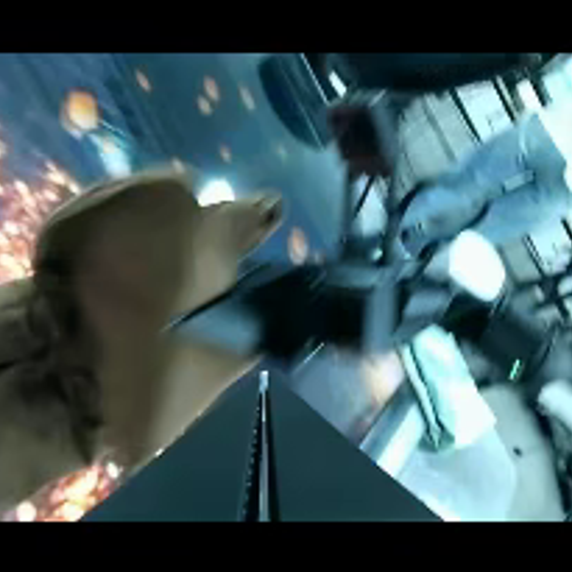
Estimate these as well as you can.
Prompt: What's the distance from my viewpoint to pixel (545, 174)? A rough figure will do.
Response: 2040 mm.

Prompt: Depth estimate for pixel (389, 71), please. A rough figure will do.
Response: 1602 mm.

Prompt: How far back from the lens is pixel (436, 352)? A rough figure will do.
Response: 1073 mm.

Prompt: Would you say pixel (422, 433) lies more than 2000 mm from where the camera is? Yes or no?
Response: No.

